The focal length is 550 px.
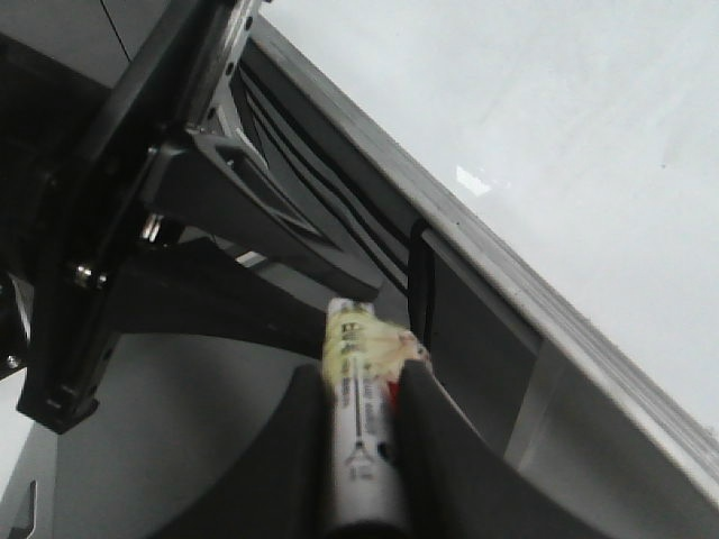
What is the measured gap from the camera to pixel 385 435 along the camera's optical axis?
94 mm

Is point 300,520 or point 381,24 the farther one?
point 381,24

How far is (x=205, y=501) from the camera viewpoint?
0.223 feet

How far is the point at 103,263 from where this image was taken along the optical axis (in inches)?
6.35

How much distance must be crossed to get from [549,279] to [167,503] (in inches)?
41.91

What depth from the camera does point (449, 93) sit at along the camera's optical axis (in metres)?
0.319

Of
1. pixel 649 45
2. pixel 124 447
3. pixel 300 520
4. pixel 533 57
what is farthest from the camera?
pixel 124 447

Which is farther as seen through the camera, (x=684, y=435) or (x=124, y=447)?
(x=124, y=447)

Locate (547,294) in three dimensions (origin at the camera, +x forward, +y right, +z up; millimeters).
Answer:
(266, 88, -18)

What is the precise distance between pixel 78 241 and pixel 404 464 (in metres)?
0.116

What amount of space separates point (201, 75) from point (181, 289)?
2.52 inches

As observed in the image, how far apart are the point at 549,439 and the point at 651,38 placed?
0.298m

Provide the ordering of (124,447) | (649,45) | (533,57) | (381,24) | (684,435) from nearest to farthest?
(684,435) → (649,45) → (533,57) → (381,24) → (124,447)

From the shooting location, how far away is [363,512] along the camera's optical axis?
0.079 m

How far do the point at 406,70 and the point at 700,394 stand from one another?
0.236 meters

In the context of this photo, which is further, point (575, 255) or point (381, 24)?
point (381, 24)

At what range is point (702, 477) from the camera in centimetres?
21.5

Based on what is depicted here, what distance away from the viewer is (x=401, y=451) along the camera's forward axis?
0.091 metres

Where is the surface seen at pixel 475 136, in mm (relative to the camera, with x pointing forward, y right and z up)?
(304, 62, 67)

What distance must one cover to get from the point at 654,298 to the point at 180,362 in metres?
1.208

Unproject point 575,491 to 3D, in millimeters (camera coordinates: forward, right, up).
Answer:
(437, 167, -184)

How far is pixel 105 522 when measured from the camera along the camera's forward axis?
1077mm

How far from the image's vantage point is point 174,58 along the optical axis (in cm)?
15.8
